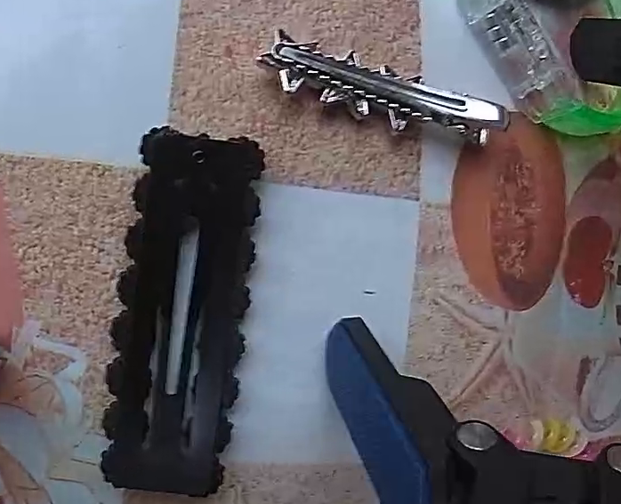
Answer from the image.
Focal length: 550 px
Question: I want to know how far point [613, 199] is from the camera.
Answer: Approx. 0.156 m

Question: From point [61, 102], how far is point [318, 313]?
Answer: Approx. 0.077 m

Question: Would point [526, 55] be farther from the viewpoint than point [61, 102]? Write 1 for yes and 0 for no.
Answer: 1

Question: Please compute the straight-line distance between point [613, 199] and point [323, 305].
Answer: Approx. 0.102 m

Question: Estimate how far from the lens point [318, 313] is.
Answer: Approx. 0.129 m

